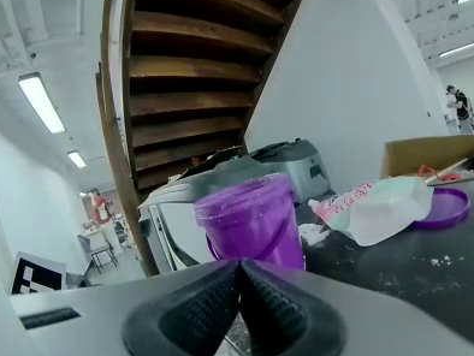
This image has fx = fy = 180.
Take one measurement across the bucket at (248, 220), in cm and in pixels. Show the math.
Real size ~ 12.8 cm
Edges: (207, 233), (295, 220)
Size in pixels = sqrt((295 - 207)**2 + (233 - 220)**2) = 89 px
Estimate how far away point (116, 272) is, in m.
2.569
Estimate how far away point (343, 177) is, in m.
1.380
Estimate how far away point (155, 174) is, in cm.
171.3
